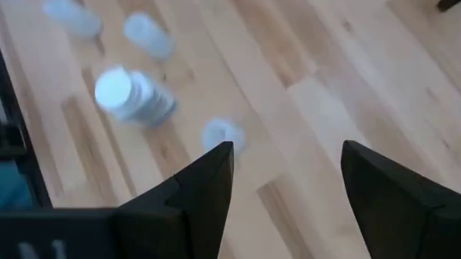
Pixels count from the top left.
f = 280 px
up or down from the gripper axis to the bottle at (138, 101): down
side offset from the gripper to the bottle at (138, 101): 138 mm left
